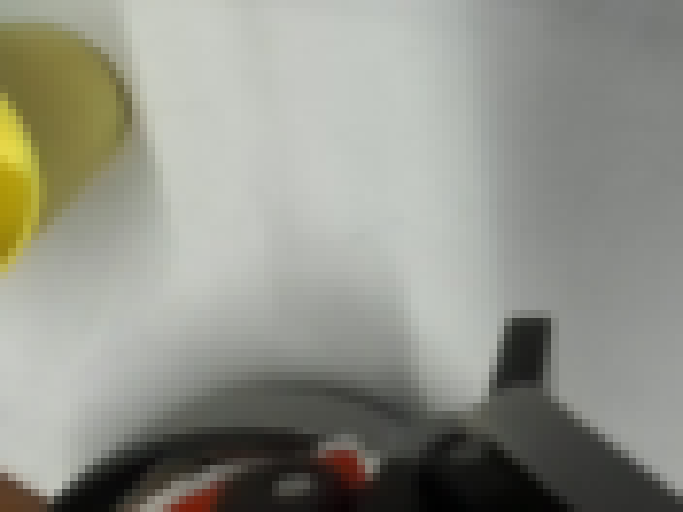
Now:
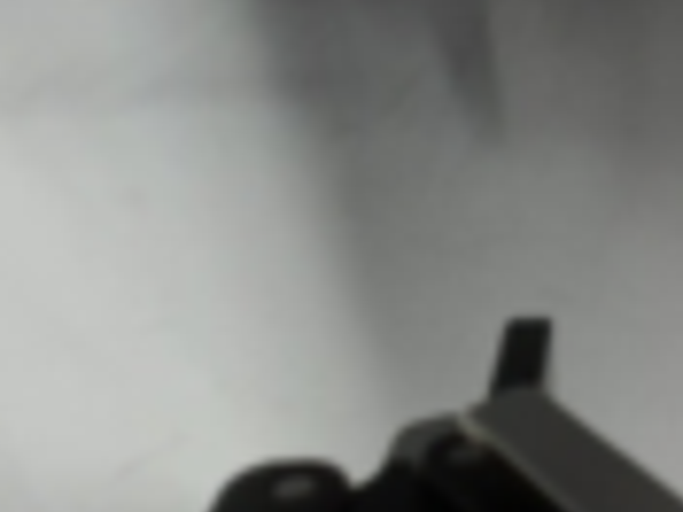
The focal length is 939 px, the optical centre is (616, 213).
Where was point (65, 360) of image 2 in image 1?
[340, 149]
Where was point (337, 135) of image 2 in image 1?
[542, 30]
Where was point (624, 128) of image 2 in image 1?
out of view
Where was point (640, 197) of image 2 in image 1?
out of view
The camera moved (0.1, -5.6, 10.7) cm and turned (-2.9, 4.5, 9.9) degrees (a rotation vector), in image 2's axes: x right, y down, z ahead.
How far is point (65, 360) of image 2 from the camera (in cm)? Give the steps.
Match in image 1: (340, 149)
Lens distortion: small
With the camera's turn undone = (340, 149) rotated by (2.9, -4.5, -9.9) degrees = (246, 155)
Parallax in y = 155 - 360 = -205 px
Pixels from centre = 155 - 213 = -58 px
Depth = (focal length * move down - pixels from centre * move ahead) / parallax = (939 * (-5.6) - (-58) * 10.7) / (-205) = (-5258.4 - (-620.6)) / (-205) = -4637.8 / (-205) = 22.6 cm
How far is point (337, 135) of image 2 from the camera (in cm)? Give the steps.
Match in image 1: (542, 30)
Lens distortion: small
With the camera's turn undone = (542, 30) rotated by (2.9, -4.5, -9.9) degrees = (431, 0)
Parallax in y = 0 - 135 = -135 px
Pixels from centre = 0 - 213 = -213 px
Depth = (focal length * move down - pixels from centre * move ahead) / parallax = (939 * (-5.6) - (-213) * 10.7) / (-135) = (-5258.4 - (-2279.1)) / (-135) = -2979.3 / (-135) = 22.1 cm
